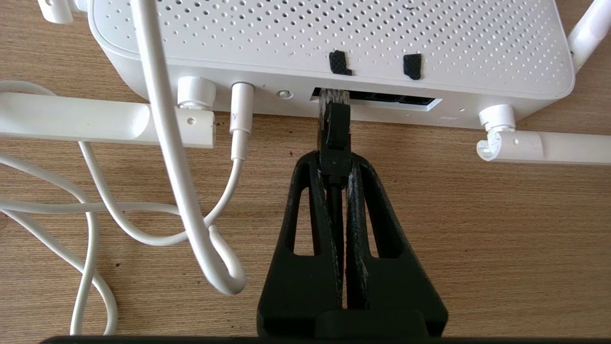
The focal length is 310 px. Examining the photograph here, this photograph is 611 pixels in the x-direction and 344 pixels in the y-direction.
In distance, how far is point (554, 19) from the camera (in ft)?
0.477

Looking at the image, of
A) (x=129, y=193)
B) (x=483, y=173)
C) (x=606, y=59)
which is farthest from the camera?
(x=606, y=59)

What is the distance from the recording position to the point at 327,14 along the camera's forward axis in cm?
12.3

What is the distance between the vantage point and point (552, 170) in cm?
17.8

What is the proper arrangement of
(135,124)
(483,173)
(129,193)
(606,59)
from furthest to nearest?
(606,59), (483,173), (129,193), (135,124)

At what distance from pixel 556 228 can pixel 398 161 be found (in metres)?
0.097

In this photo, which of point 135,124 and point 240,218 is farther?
point 240,218

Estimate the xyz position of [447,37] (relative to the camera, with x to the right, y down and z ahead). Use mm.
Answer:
(61, -60, 132)

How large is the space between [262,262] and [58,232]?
3.25 inches

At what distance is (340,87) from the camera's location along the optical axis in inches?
4.87

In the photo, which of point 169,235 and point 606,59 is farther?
point 606,59

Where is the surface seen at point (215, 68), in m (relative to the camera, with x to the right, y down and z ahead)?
(-0.033, -0.040, 0.112)

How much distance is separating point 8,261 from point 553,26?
10.00 inches

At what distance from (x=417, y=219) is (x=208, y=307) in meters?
0.104

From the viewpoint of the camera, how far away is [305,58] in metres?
0.118

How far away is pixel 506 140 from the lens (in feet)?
0.458

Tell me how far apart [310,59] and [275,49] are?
0.046 feet

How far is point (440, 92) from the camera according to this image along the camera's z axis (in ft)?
0.422

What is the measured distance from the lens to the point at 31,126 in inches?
4.13

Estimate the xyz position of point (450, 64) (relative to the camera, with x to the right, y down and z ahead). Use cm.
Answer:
(6.1, -4.7, 12.9)

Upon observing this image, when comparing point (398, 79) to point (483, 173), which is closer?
point (398, 79)

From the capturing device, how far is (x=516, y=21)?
0.140m

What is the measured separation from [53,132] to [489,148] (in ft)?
0.590
